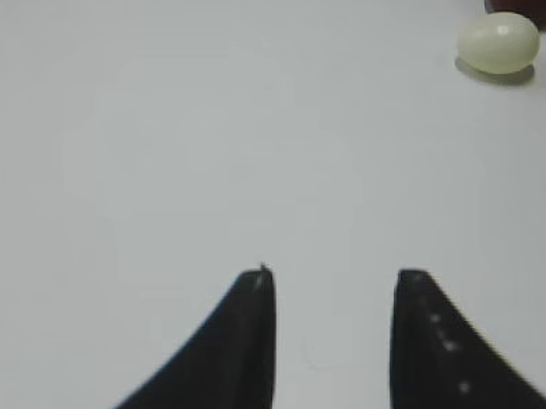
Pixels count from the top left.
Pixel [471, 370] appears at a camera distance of 87 millimetres.
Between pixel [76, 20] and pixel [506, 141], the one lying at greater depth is pixel [76, 20].
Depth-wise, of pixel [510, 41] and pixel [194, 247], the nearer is pixel [194, 247].
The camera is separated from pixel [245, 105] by 473 millimetres.
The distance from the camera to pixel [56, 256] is 400 millimetres.
